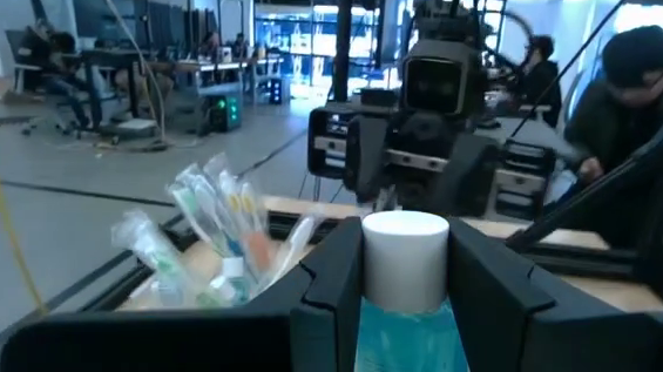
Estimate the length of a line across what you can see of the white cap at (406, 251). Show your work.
Actual span ≈ 2.5 cm
Edge pixels: (406, 211), (406, 312)
Apparent span = 312 − 211 = 101 px
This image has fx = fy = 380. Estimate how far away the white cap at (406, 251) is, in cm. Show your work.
Distance = focal length × actual span ÷ apparent span = 380 × 2.5 ÷ 101 = 9.4 cm
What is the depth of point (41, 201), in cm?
261.8
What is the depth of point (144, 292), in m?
0.49
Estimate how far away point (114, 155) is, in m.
3.62
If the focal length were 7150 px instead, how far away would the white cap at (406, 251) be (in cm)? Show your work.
Distance = focal length × actual span ÷ apparent span = 7150 × 2.5 ÷ 101 = 177.0 cm
